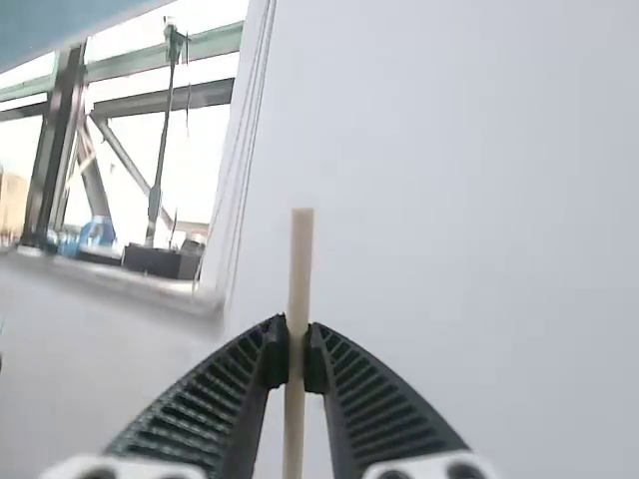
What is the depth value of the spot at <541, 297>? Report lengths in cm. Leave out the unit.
43.5

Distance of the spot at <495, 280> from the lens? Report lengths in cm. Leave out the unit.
45.8

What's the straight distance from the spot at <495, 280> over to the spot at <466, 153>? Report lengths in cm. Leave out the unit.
14.0

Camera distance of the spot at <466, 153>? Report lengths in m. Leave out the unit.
0.485

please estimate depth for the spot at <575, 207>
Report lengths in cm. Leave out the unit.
42.7

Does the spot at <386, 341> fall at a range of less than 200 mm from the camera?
No.

